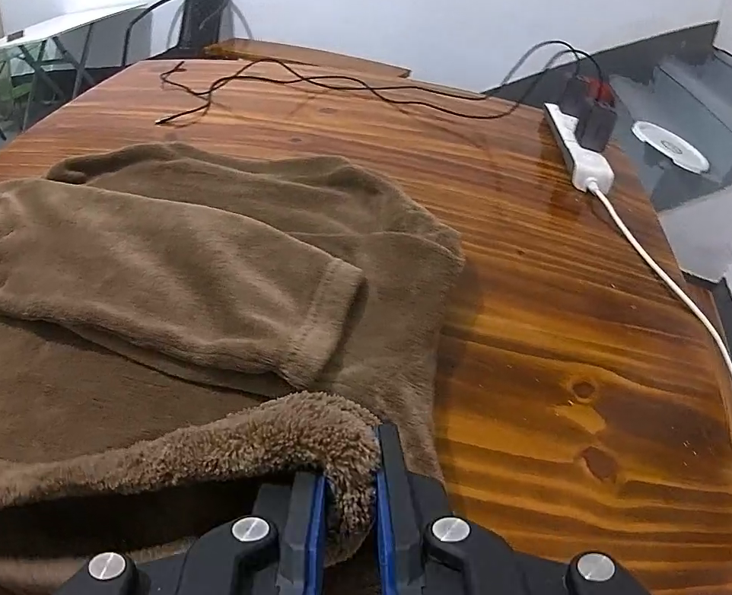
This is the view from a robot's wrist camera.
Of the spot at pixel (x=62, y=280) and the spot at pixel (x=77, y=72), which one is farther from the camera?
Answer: spot at pixel (x=77, y=72)
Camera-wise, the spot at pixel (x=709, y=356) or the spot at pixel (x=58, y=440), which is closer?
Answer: spot at pixel (x=58, y=440)
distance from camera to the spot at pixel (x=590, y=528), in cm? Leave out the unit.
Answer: 25.1
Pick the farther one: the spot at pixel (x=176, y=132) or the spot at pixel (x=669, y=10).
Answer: spot at pixel (x=669, y=10)
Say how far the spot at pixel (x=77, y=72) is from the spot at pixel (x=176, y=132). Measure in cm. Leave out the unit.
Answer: 213.6
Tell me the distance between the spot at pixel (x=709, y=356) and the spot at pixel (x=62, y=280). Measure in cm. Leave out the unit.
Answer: 58.6
